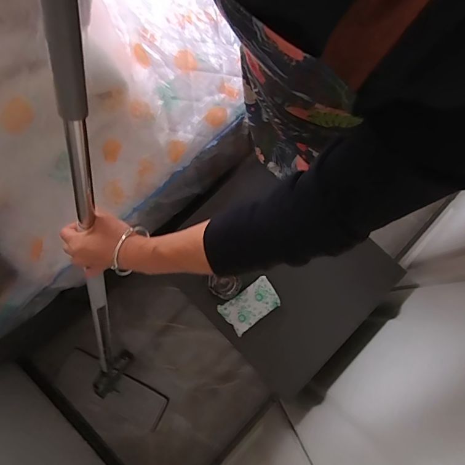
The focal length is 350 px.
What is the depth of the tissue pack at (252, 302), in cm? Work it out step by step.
Endpoints: (226, 321), (272, 285)
Real size ≈ 13.0 cm
Apparent size = √((272 − 226)² + (321 − 285)²) = 58 px
Distance from the camera = focal length × real size ÷ apparent size = 350 × 13.0 ÷ 58 = 78.4 cm
